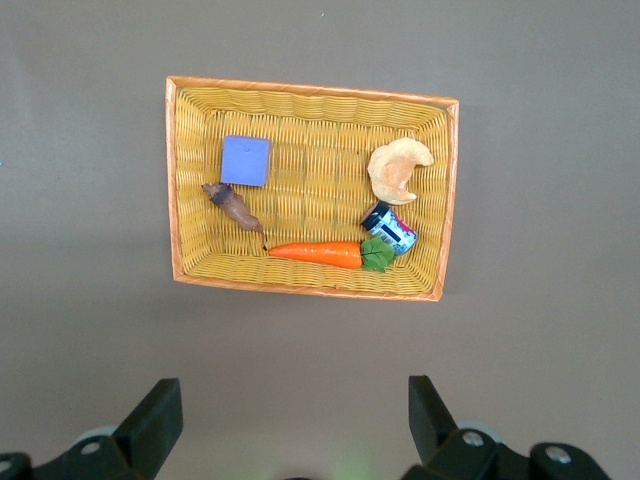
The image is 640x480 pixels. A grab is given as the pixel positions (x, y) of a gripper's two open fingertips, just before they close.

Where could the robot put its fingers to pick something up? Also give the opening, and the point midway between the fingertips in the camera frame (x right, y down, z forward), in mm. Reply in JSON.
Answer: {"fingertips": [[215, 175], [273, 188]], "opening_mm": 87, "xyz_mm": [-114, -87, 567]}

